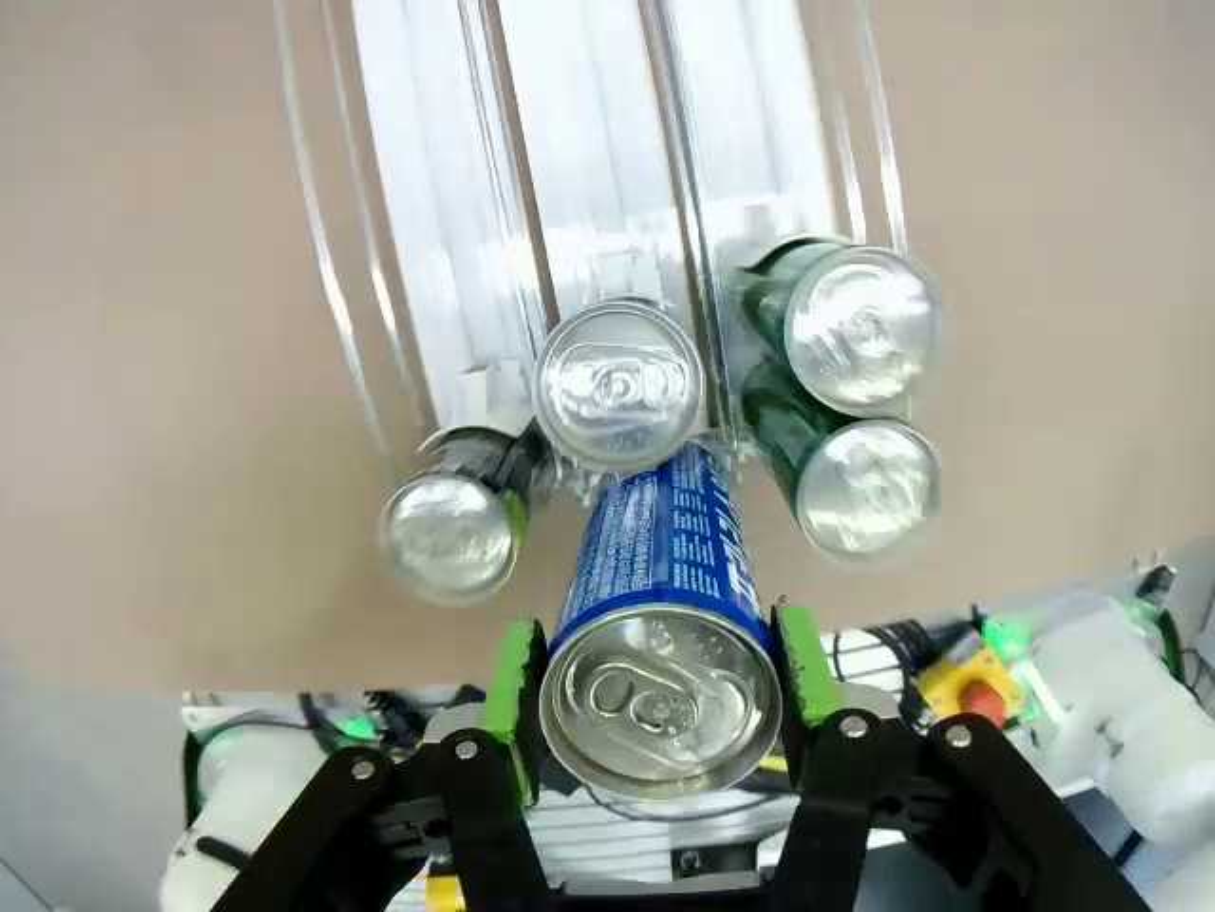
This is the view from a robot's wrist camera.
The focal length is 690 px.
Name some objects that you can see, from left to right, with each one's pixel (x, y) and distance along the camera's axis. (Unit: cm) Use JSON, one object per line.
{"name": "silver soda can", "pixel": [454, 532], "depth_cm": 24.2}
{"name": "silver soda can", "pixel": [619, 388], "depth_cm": 20.4}
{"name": "silver soda can", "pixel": [661, 683], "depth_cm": 12.8}
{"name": "green soda can", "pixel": [857, 489], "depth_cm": 21.3}
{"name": "green soda can", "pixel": [857, 327], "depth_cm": 19.4}

